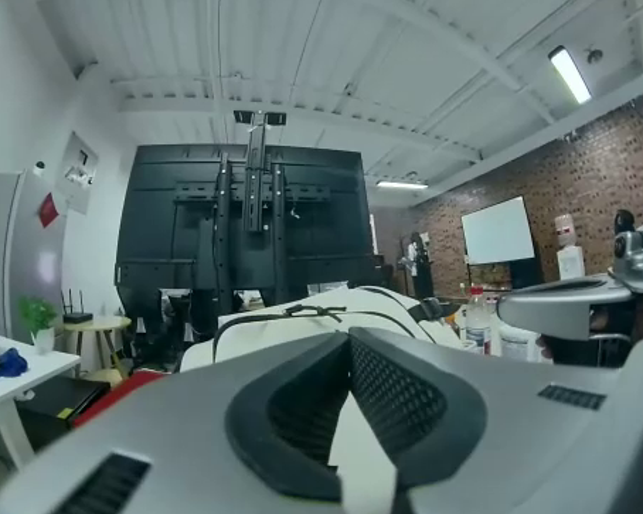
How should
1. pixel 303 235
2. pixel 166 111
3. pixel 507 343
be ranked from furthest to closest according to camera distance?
pixel 166 111 → pixel 303 235 → pixel 507 343

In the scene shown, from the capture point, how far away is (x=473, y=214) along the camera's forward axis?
376.4 centimetres

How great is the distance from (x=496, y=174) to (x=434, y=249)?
8.647ft

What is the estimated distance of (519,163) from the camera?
3064mm

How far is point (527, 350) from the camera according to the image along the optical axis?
1.189 ft

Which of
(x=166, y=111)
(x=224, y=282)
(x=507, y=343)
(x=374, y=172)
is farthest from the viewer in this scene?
(x=374, y=172)

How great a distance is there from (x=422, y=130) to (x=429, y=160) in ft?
4.32

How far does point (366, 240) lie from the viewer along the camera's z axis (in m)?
1.20

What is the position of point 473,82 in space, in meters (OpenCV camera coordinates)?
(2.090, -2.385, 1.927)

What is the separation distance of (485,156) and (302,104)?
14.264ft

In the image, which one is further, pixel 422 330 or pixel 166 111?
pixel 166 111

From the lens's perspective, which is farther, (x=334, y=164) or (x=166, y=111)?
(x=166, y=111)

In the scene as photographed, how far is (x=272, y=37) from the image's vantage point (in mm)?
1517

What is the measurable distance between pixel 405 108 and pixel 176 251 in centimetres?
349.3

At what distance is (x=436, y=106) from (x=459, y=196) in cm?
283.4

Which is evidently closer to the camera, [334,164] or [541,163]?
[334,164]

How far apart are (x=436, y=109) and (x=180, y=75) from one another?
373.4cm

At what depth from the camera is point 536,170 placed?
2.75 metres

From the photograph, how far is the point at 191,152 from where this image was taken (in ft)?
3.48

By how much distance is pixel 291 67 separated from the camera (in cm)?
194.3

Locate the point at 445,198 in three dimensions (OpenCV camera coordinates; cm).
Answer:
(336.5, -152.1, 509.0)

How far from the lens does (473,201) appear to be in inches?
168.19

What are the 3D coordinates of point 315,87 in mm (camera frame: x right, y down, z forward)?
(-140, -2199, 2283)
